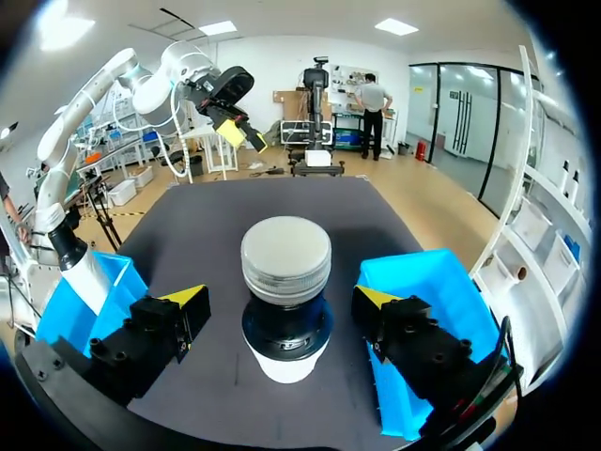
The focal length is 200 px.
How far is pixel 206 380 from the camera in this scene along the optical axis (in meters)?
0.164

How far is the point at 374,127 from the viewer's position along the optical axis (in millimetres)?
2893

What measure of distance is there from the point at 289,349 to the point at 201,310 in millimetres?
57

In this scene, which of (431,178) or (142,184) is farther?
(431,178)

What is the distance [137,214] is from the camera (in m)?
1.792

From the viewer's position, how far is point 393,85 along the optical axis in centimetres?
324.1

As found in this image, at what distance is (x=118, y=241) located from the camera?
1.039 meters

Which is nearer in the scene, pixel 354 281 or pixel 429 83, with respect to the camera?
pixel 354 281

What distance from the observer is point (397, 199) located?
203.8 centimetres

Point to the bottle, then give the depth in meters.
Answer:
[285, 310], 0.085 meters

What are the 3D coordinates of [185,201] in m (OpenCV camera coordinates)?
(-0.296, -0.053, 0.511)

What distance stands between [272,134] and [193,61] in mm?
3685

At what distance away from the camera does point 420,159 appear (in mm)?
3327

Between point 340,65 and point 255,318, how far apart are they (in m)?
4.556

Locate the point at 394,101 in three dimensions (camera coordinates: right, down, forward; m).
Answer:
(2.398, -2.708, 3.455)

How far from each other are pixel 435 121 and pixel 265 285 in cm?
443.0

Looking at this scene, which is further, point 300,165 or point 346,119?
point 346,119

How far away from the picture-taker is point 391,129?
3597mm
